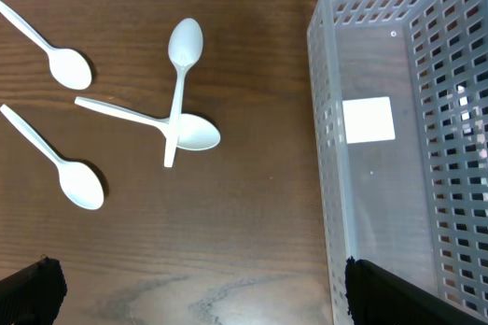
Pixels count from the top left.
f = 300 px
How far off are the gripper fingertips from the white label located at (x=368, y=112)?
Approximately 0.294 metres.
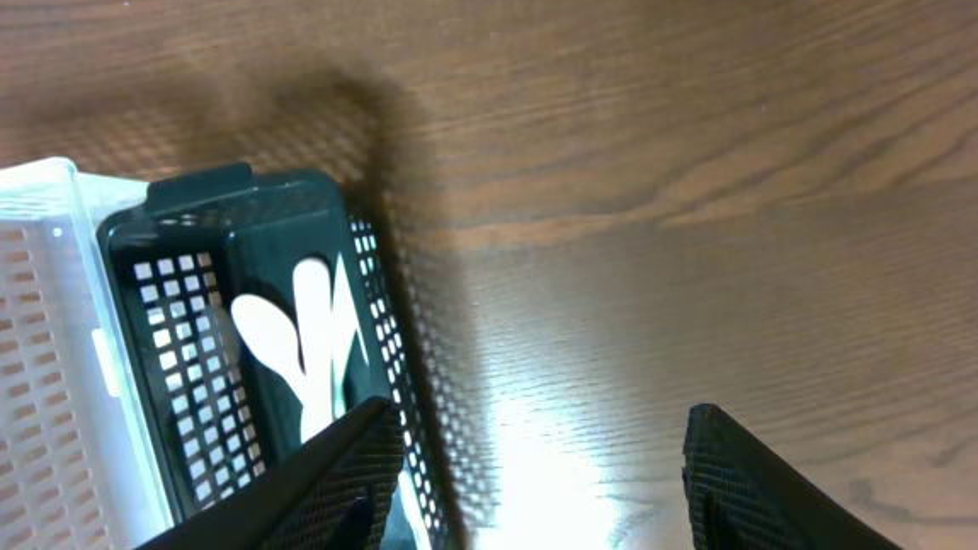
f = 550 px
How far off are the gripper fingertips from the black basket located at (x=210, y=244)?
Approximately 0.319 metres.
